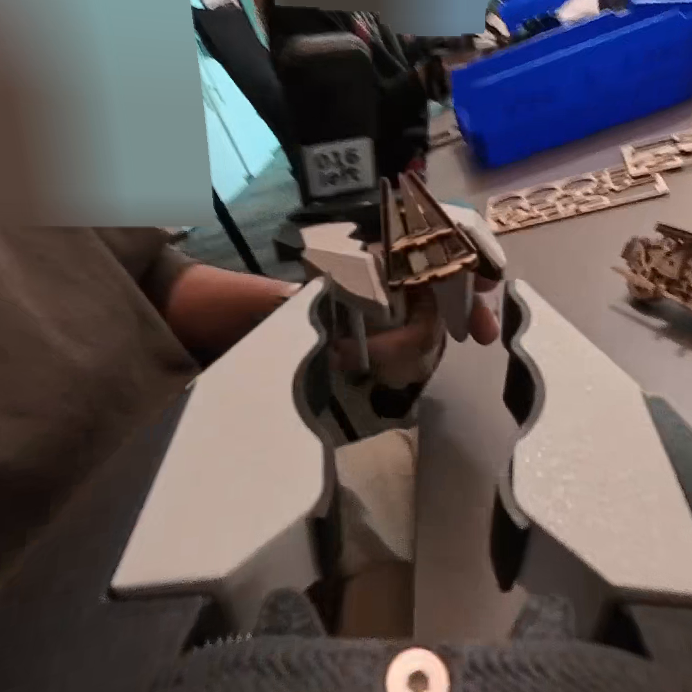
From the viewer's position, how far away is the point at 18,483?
231 millimetres

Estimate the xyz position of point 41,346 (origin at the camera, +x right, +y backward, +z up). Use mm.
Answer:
(-137, -266, 0)

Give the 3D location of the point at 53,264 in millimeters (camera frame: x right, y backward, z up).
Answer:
(-149, -298, 44)

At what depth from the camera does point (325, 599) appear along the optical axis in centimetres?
25.8

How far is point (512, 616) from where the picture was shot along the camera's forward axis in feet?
0.650

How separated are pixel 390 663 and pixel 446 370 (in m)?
0.298

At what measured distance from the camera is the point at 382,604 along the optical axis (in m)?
0.233

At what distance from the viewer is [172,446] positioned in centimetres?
8.6

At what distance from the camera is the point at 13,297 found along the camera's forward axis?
0.870ft

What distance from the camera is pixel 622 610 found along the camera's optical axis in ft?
0.193

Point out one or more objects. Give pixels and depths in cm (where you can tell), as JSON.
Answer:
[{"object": "grey table", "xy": [572, 310]}, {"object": "cone", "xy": [422, 243], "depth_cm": 16.4}]

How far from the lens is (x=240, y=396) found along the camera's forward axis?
9.5cm
